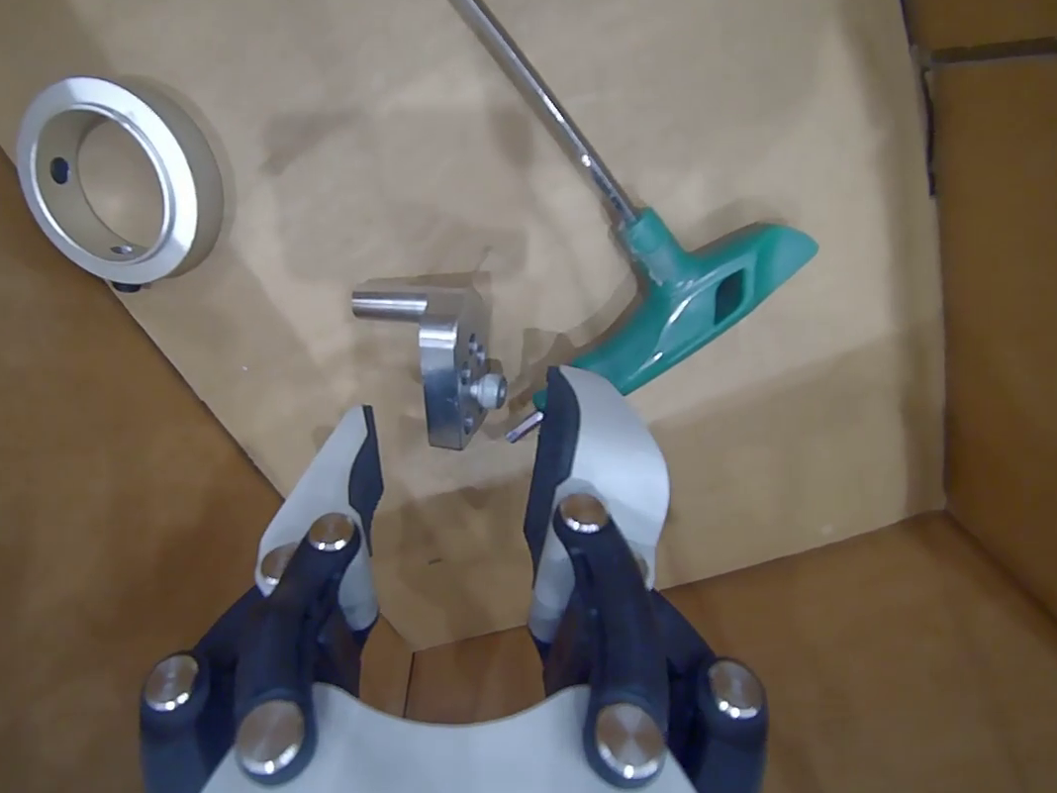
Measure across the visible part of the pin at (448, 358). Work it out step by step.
Actual span ≈ 4.7 cm
Endpoints: (402, 277), (484, 419)
Span in the image = √((484 − 402)² + (419 − 277)²) = 164 px
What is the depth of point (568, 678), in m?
0.07
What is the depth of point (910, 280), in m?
0.12
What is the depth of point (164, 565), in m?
0.12
